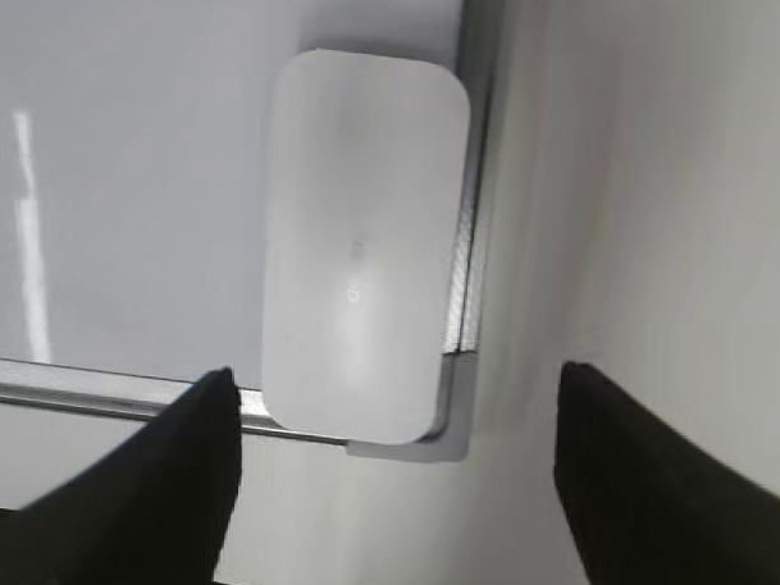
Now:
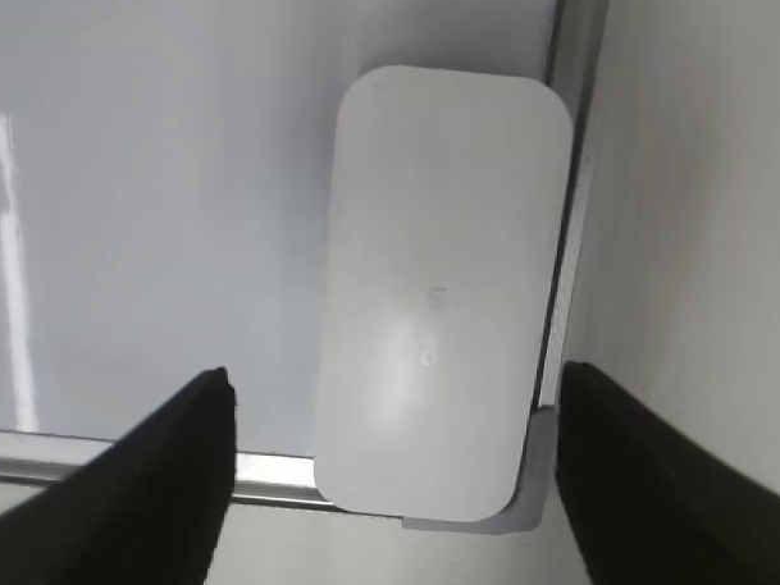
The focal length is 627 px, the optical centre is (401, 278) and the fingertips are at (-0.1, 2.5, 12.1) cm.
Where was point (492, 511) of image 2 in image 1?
[412, 437]
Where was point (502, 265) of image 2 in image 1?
[415, 221]
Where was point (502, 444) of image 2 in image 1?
[422, 377]
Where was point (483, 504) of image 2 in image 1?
[406, 429]
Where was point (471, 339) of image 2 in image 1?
[390, 285]
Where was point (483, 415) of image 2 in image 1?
[404, 351]
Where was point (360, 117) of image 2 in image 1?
[293, 92]
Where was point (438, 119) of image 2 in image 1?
[359, 95]
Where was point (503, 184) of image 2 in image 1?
[415, 151]
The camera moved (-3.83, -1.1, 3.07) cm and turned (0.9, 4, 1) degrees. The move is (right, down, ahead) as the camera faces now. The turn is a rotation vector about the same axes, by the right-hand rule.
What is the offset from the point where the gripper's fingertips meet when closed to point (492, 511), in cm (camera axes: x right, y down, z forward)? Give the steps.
Same point in image 1: (412, 437)
Lens distortion: small
With the camera's turn undone = (412, 437) rotated by (-0.9, -4, -1) degrees = (371, 448)
Shift in x = 371 - 492 = -121 px
Pixels from centre = 371 - 401 = -30 px
Depth = (focal length * move right - pixels from centre * move ahead) / shift = (627 * (-3.83) - (-30) * 3.07) / (-121) = (-2401.41 - (-92.1)) / (-121) = -2309.31 / (-121) = 19.1 cm
Right of the camera = (x - centre x) * depth / focal length = (492 - 401) * 19.1 / 627 = 2.8 cm
Down from the camera = (y - centre y) * depth / focal length = (511 - 278) * 19.1 / 627 = 7.1 cm
Offset = (right, down, depth) - fingertips = (2.8, 7.1, 19.1) - (-0.1, 2.5, 12.1) = (2.9, 4.6, 7.0) cm
If I closed now, would that point be between the fingertips? no
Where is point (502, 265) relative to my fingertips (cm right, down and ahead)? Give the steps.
Same point in image 1: (415, 221)
Lens distortion: small
With the camera's turn undone = (415, 221) rotated by (-0.9, -4, -1) degrees = (370, 231)
Shift in x = 370 - 502 = -132 px
Pixels from centre = 370 - 401 = -31 px
Depth = (focal length * move right - pixels from centre * move ahead) / shift = (627 * (-3.83) - (-31) * 3.07) / (-132) = (-2401.41 - (-95.17)) / (-132) = -2306.24 / (-132) = 17.5 cm
Right of the camera = (x - centre x) * depth / focal length = (502 - 401) * 17.5 / 627 = 2.8 cm
Down from the camera = (y - centre y) * depth / focal length = (265 - 278) * 17.5 / 627 = -0.4 cm
Offset = (right, down, depth) - fingertips = (2.8, -0.4, 17.5) - (-0.1, 2.5, 12.1) = (2.9, -2.9, 5.4) cm
If I closed now, would that point be between the fingertips? no
